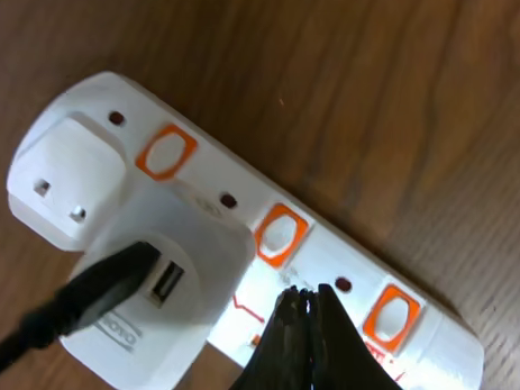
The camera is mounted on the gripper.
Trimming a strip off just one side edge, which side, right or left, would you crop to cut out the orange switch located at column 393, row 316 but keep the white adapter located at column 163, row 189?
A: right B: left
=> A: right
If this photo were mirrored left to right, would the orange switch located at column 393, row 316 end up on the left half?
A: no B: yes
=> B: yes
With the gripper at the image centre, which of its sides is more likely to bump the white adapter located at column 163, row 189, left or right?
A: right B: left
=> B: left
